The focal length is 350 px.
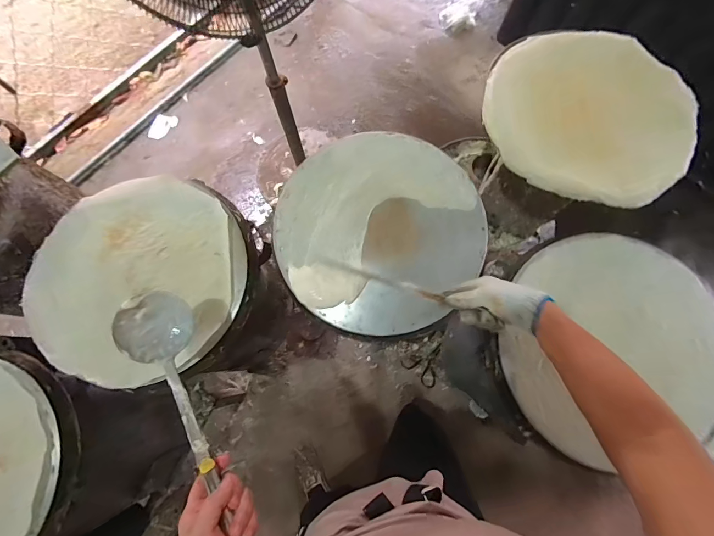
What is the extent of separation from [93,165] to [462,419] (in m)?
1.901

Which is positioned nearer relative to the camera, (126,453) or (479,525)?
(479,525)

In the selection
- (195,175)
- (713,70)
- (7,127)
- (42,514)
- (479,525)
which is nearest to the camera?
(479,525)

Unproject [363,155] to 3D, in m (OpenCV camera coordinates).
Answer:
(0.014, -0.222, 0.693)

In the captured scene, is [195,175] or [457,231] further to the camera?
[195,175]

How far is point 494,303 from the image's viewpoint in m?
0.527

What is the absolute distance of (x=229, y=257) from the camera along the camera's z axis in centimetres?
65.5

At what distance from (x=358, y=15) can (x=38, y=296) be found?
193.8cm

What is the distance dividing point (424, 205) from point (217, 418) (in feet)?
3.792

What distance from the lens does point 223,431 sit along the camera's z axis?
1.335 m

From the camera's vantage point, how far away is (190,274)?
0.654 meters

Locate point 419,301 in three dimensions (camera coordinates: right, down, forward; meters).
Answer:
(0.111, 0.060, 0.623)

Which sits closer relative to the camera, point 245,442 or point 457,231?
point 457,231

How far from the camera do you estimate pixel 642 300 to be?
628mm

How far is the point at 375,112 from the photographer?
1739 mm

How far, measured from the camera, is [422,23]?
5.946 ft

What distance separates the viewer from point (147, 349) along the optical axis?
1.604 feet

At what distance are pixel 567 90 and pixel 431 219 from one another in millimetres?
378

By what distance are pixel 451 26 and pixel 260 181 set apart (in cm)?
129.5

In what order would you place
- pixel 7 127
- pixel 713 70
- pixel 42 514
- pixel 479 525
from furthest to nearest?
pixel 713 70 → pixel 7 127 → pixel 42 514 → pixel 479 525

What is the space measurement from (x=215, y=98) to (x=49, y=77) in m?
1.059

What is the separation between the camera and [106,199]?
0.688 metres

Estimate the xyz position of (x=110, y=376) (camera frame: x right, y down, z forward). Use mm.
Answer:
(-433, 191, 620)
